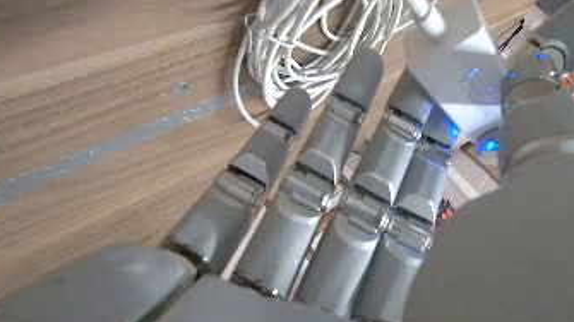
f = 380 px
1. Given the spot at pixel (170,17) and the spot at pixel (472,108), return the one farther from the camera.
the spot at pixel (170,17)
2. Where along the depth axis is the spot at pixel (31,125), counting from the camera?
10.9 inches
3. Check whether the spot at pixel (88,232) lies at a greater depth than the spot at pixel (295,254).
yes
4. how far away is the spot at pixel (321,41) from the camera in this shot
15.7 inches
5. Camera-to-spot at pixel (221,235) range?
4.0 inches
6. How far from the spot at pixel (321,41) is the spot at pixel (472,108)?
11.7 inches
